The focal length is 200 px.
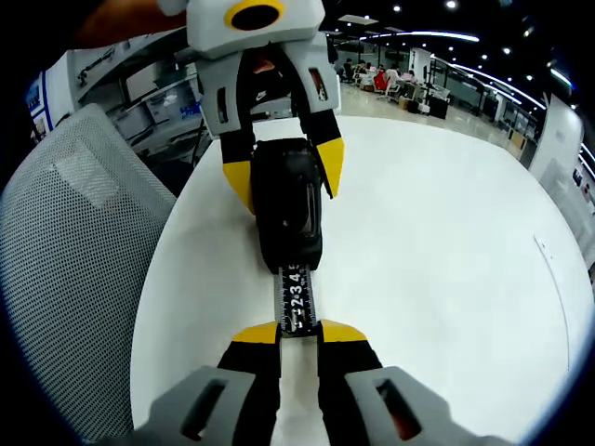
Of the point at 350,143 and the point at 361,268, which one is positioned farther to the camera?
the point at 350,143

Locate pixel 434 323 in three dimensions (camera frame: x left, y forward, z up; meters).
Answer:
(-0.106, 0.116, -0.074)

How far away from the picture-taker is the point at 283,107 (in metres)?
0.805

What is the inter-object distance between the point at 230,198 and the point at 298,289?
14.8 cm

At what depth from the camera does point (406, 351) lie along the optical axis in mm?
106

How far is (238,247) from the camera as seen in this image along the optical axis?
0.576 ft

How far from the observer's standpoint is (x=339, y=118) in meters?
0.418

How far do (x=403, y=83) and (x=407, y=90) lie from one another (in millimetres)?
235

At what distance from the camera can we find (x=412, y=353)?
0.104m

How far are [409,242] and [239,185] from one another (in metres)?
0.161

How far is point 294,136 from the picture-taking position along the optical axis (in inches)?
13.55

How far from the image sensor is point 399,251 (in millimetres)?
164

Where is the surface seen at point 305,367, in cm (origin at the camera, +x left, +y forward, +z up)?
(-0.3, 10.7, -9.1)

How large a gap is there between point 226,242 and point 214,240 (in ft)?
0.049

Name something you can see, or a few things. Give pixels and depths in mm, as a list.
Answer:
- case (288,200): 118 mm

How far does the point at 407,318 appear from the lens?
12.3cm

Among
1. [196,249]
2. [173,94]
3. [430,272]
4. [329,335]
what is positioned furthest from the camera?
[173,94]
